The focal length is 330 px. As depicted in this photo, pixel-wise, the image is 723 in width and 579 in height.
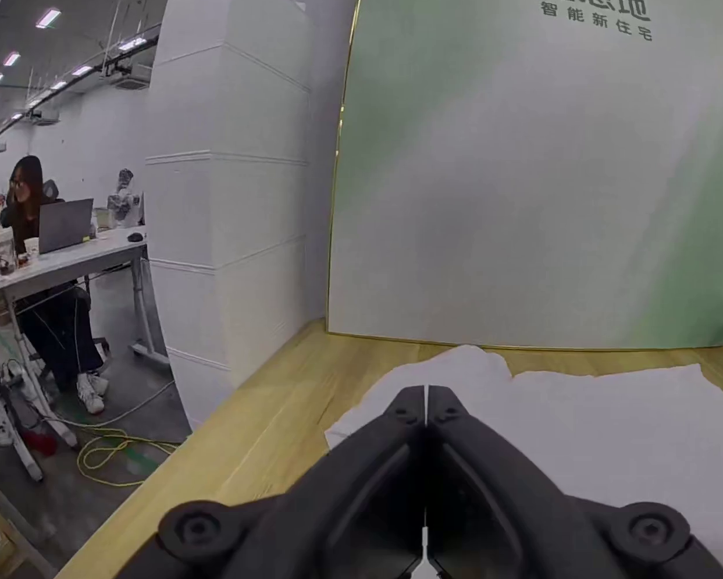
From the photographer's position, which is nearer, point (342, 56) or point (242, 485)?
point (242, 485)

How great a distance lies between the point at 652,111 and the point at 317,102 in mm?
724

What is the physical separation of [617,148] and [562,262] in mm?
275

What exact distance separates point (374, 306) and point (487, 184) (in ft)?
1.091

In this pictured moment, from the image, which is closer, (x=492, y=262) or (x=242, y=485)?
(x=242, y=485)

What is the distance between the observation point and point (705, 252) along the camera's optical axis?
1.542 feet

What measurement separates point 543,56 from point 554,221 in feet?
1.162

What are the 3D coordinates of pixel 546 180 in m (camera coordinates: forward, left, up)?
(0.546, -0.354, 0.210)

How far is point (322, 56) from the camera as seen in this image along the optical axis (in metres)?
0.552

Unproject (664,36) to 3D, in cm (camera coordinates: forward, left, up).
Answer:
(37.9, -68.7, 59.2)

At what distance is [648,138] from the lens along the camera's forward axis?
462 mm

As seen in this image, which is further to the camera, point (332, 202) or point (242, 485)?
point (332, 202)

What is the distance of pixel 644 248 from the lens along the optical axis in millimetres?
516

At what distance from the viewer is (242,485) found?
32.4 centimetres

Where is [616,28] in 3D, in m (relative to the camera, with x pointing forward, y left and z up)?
(0.416, -0.542, 0.579)

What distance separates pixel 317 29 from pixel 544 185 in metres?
0.566

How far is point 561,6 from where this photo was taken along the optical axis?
44.2cm

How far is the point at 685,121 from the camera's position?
16.60 inches

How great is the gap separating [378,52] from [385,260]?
1.428ft

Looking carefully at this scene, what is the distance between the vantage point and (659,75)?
41.6 cm

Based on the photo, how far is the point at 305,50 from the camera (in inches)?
21.27
